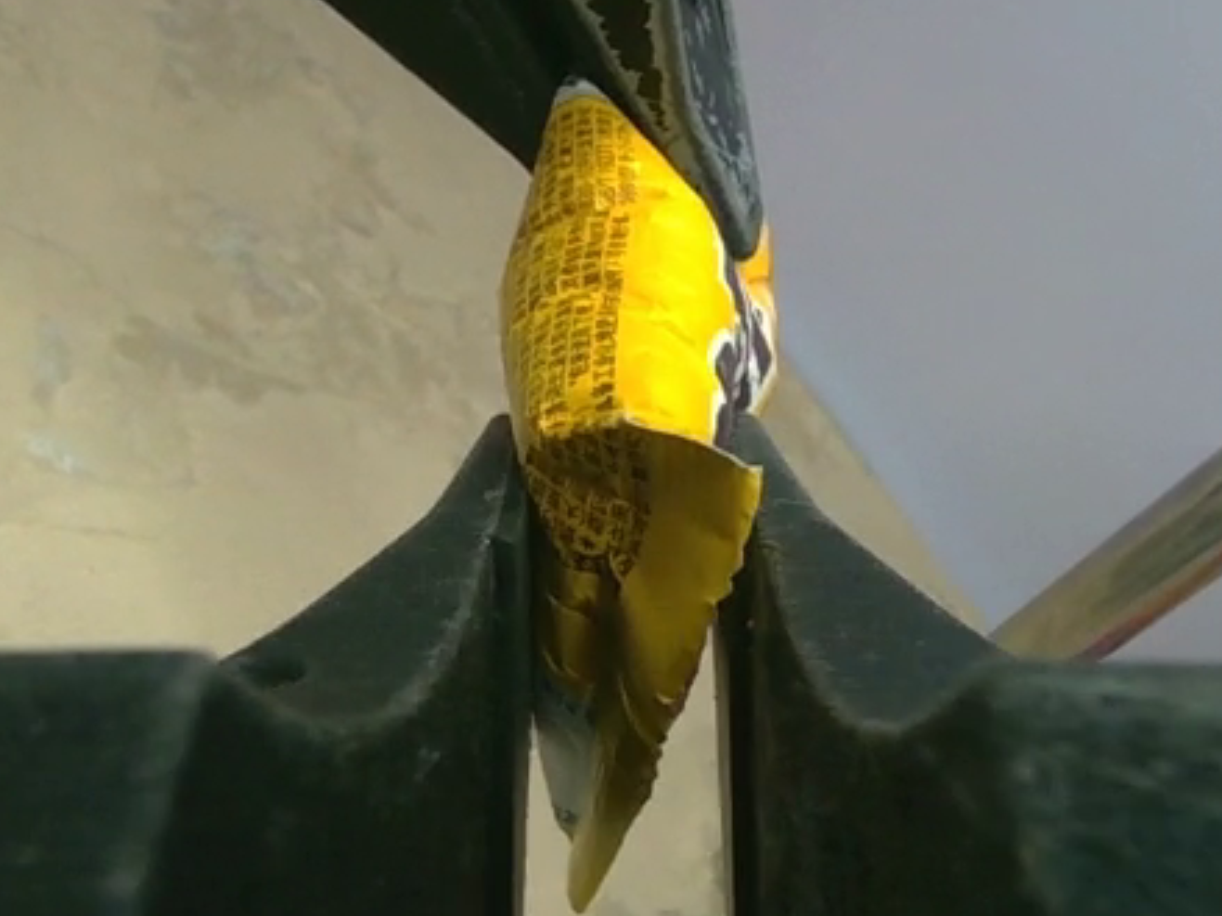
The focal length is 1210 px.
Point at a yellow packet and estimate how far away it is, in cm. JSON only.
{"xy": [638, 316], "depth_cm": 12.2}
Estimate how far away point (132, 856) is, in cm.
3.3
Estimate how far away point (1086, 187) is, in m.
0.665
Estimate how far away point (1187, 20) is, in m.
0.630
